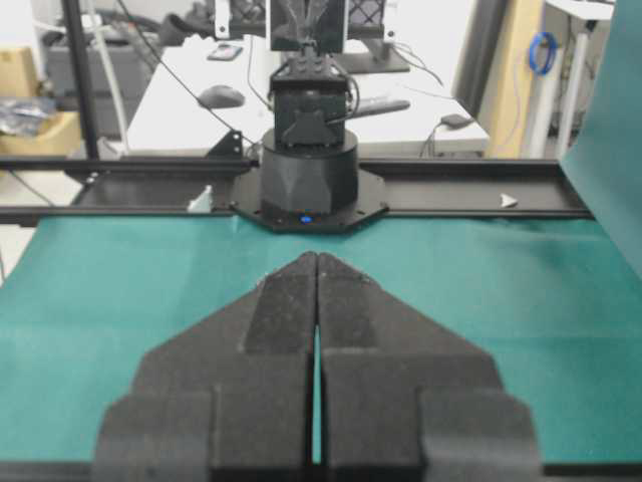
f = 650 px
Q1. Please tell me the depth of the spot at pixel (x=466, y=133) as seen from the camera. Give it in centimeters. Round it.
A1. 112 centimeters from the camera.

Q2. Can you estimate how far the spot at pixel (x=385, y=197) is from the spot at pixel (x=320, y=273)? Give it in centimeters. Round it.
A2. Estimated: 71 centimeters.

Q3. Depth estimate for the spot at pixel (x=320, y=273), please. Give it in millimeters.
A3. Depth: 137 millimeters.

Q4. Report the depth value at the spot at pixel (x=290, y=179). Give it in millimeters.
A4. Roughly 778 millimeters from the viewpoint.

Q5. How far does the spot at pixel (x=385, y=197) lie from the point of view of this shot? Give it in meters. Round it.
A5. I'd estimate 0.84 meters.

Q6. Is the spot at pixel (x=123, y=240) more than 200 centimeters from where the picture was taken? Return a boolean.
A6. False

